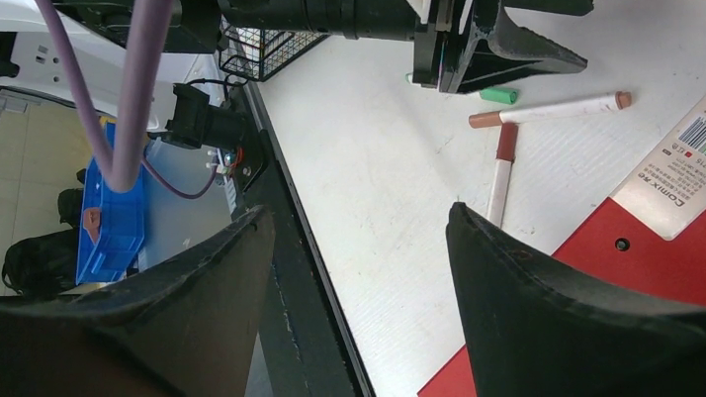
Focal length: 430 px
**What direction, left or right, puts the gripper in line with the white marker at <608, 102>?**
right

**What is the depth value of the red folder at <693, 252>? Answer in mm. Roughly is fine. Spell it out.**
two hundred thirty-eight millimetres

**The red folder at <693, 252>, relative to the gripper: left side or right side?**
right

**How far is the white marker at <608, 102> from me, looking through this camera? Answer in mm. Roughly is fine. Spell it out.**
two hundred ninety-two millimetres

